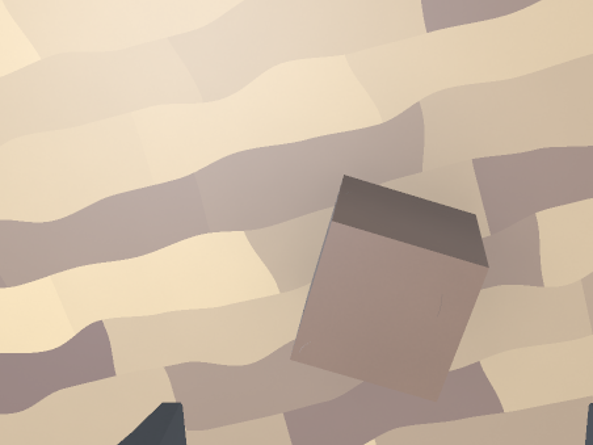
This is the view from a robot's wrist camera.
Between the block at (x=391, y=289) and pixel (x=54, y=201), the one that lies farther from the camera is pixel (x=54, y=201).
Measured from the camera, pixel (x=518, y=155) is 23.5 cm away.
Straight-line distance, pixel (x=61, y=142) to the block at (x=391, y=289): 11.5 cm.
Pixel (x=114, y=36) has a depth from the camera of 24.0 cm.
